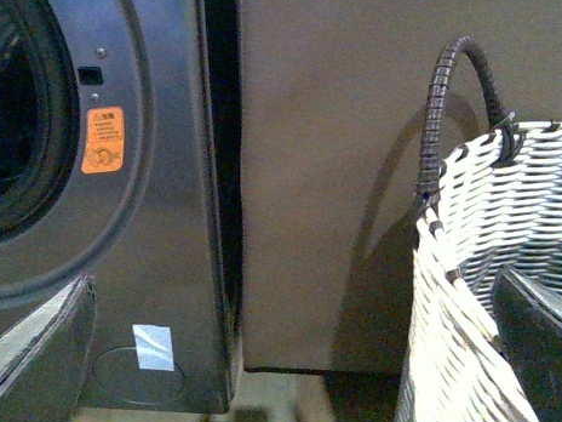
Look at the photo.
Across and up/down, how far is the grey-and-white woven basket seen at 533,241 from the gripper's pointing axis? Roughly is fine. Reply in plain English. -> You'd move 23cm right and 18cm down.
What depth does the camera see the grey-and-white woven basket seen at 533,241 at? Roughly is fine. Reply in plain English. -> 39cm.
